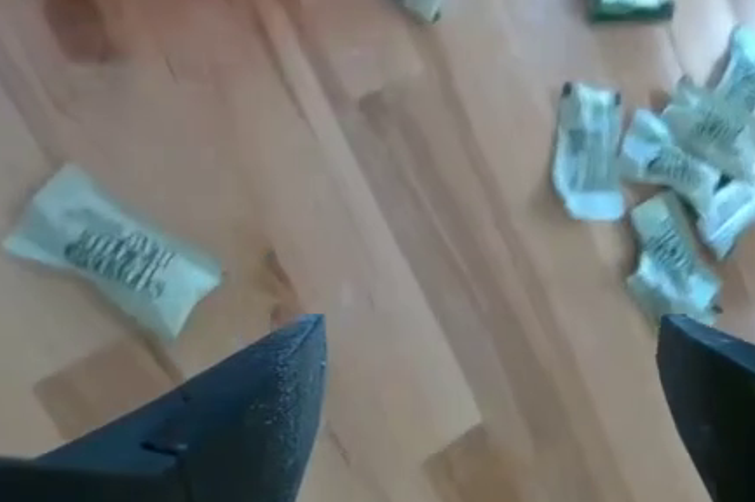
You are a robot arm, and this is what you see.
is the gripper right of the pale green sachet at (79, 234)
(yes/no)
Yes
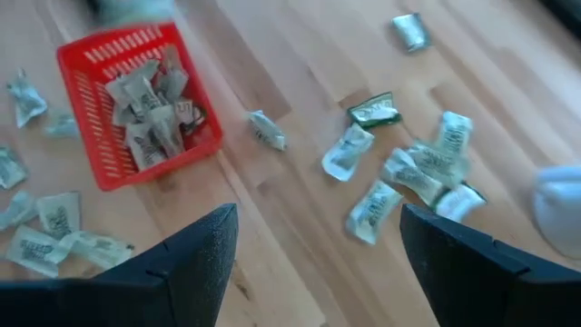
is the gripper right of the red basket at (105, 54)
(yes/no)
Yes
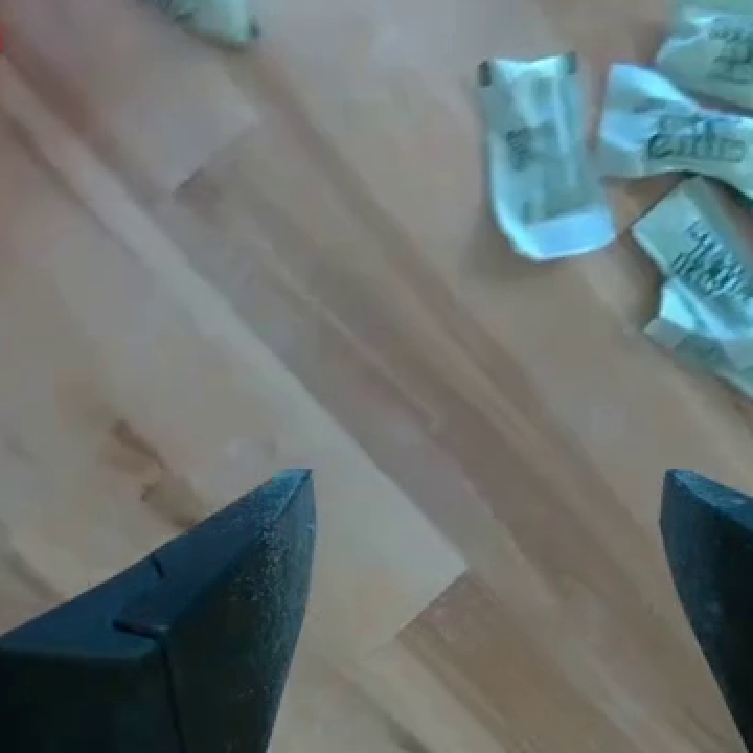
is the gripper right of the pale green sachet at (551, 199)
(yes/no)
No
